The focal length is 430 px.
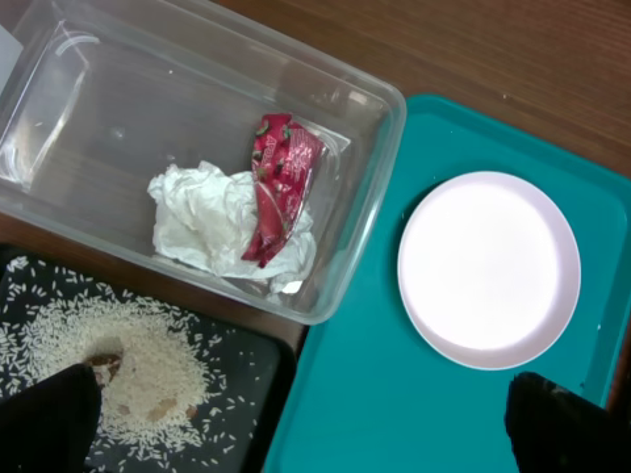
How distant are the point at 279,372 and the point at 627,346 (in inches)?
14.25

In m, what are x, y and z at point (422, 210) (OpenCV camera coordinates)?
(0.100, -0.024, 0.404)

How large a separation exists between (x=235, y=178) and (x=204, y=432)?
0.734ft

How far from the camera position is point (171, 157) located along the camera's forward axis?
0.382 metres

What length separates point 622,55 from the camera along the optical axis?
0.475m

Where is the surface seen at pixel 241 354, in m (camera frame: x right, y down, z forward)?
(-0.067, 0.105, 0.381)

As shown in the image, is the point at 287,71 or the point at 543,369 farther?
the point at 543,369

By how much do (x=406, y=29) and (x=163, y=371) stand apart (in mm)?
402

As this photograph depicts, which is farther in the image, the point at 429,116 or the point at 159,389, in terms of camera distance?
the point at 429,116

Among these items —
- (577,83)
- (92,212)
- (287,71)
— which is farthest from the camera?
(577,83)

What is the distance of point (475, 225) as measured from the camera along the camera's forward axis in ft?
1.386

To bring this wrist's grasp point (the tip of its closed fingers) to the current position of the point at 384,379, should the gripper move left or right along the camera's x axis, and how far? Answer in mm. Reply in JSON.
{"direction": "right", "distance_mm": 68}

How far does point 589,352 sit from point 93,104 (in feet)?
1.761

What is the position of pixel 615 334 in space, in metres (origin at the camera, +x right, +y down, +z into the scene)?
(0.302, 0.099, 0.433)

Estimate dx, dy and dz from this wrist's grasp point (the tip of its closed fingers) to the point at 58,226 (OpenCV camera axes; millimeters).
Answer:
(-173, -41, 192)

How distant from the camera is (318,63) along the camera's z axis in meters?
0.312

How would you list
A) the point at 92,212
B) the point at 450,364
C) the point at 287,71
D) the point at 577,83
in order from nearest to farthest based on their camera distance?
the point at 287,71 → the point at 92,212 → the point at 450,364 → the point at 577,83

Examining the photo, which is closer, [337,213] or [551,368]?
[337,213]

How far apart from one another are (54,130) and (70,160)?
3.0cm

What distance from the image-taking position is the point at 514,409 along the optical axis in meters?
0.094

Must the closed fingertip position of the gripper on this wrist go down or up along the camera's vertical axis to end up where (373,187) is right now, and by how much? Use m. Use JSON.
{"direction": "up", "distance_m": 0.070}

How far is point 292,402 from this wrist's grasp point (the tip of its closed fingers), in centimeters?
31.1

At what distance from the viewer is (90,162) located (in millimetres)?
371

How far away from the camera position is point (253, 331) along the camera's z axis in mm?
384

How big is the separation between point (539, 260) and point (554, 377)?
11.8 centimetres

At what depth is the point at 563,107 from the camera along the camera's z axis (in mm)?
457

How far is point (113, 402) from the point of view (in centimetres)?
35.7
